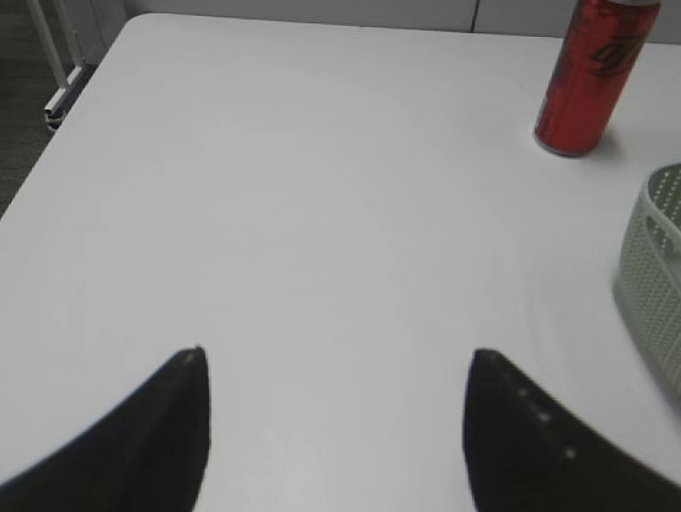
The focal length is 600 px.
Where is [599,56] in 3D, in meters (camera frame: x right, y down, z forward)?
(0.196, -0.151, 0.461)

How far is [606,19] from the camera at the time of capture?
1.441ft

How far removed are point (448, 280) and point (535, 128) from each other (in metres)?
0.198

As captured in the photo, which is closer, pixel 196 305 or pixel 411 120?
pixel 196 305

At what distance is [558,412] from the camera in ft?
0.308

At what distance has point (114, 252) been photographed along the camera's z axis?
1.480 ft

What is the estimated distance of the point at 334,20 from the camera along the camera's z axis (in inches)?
26.37

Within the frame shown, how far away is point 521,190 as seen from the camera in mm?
509

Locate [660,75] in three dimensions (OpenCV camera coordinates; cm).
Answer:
(32.7, -18.4, 62.4)

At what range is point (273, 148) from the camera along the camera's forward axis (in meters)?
0.534

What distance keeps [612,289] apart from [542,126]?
0.167 meters

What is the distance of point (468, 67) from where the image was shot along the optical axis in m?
0.627

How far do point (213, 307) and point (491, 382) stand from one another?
33.9 cm

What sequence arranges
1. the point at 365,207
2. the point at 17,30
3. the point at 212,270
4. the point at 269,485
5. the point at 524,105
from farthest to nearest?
the point at 17,30, the point at 524,105, the point at 365,207, the point at 212,270, the point at 269,485

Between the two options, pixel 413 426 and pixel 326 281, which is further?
pixel 326 281

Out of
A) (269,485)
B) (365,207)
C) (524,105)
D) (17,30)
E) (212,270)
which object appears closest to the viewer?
(269,485)

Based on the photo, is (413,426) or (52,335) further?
(52,335)

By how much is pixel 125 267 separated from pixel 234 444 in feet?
0.532

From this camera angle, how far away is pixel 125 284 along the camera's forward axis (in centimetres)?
43.2

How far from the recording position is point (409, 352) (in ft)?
1.327

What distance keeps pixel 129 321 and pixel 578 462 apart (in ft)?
1.231

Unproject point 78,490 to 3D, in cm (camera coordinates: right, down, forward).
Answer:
(-3.1, 2.8, 7.2)

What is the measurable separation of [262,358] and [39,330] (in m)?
0.152
